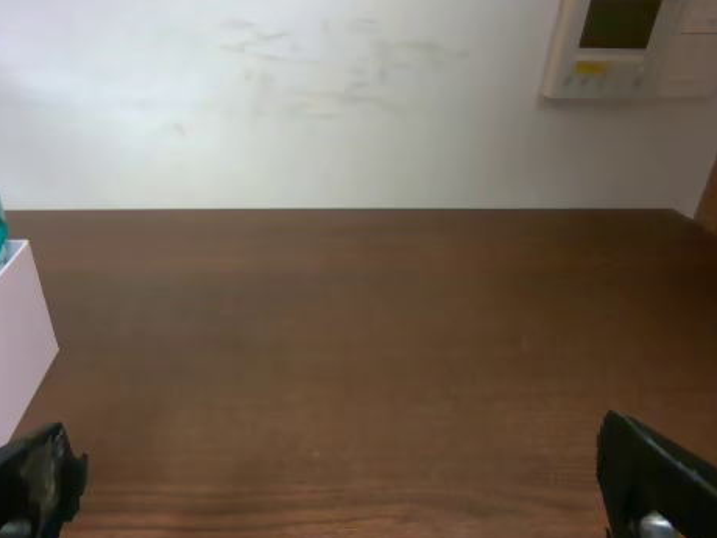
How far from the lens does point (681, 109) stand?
2.133 feet

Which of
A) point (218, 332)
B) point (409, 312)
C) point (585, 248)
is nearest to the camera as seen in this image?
point (218, 332)

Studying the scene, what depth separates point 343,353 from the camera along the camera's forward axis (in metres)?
0.388

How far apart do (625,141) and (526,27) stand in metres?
0.205

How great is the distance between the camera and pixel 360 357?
0.386m

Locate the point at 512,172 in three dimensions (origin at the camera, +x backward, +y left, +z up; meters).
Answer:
(-0.655, -0.192, 0.122)

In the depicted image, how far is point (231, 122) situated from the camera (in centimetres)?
56.3

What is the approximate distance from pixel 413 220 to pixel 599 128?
0.842 feet

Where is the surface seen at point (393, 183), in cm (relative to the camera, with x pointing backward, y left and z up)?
(-63.5, -4.2, 10.7)

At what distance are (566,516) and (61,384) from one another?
325 mm

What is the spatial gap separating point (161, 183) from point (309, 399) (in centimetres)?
36.9

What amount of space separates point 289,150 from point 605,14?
0.374 meters

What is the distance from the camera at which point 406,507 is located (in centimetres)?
27.9

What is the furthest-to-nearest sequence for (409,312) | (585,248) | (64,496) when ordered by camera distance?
(585,248), (409,312), (64,496)

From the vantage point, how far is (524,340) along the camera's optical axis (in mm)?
425

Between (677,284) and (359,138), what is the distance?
36.7 centimetres

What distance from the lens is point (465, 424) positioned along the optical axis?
336 millimetres

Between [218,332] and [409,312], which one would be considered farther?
[409,312]

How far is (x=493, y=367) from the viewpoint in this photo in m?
0.390

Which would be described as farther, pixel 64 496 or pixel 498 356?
pixel 498 356

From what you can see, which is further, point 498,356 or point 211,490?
point 498,356

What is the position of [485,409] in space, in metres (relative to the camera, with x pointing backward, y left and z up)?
(-0.351, -0.085, -0.095)

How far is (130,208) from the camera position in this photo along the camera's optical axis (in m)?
0.591
